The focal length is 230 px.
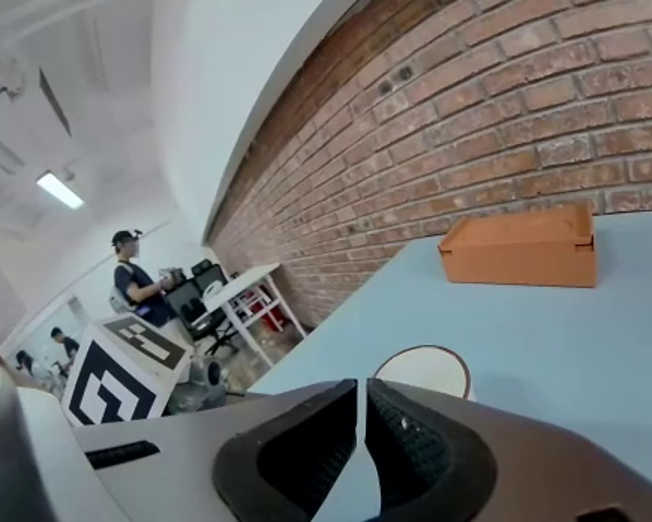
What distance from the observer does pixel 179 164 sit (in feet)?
6.99

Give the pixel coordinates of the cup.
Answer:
[423,374]

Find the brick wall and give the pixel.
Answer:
(591, 69)

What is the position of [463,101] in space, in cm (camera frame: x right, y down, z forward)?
(28.5, -35.5, 37.9)

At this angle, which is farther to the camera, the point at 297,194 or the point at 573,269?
the point at 297,194

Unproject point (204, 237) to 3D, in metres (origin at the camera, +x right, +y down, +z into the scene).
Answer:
(-1.878, -0.364, 3.372)

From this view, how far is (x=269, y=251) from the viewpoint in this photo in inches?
68.66

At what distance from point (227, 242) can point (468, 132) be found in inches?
109.82

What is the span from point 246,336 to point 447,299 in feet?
4.94

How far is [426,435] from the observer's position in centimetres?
5.9

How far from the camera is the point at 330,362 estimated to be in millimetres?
362

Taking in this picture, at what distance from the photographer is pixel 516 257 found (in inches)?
9.89

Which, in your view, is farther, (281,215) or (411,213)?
(281,215)

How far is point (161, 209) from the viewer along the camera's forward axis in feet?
12.63

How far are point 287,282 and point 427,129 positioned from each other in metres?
1.54

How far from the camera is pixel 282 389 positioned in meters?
0.36

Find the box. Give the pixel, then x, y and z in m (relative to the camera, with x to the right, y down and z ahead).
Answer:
(519, 246), at (0.261, -0.023, 0.242)

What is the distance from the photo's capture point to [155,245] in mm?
3732

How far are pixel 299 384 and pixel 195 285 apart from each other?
3118 millimetres

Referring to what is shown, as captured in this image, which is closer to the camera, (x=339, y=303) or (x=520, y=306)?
(x=520, y=306)
